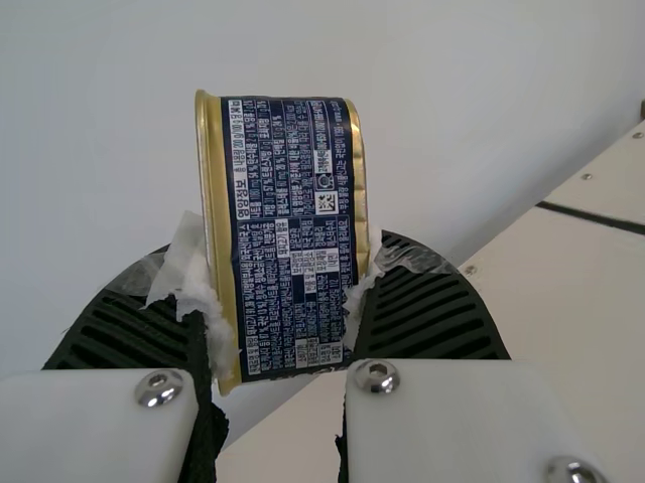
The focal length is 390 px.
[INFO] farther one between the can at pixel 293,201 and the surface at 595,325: the surface at 595,325
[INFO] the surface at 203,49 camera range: 35.3 centimetres
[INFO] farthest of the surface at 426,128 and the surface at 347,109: the surface at 426,128
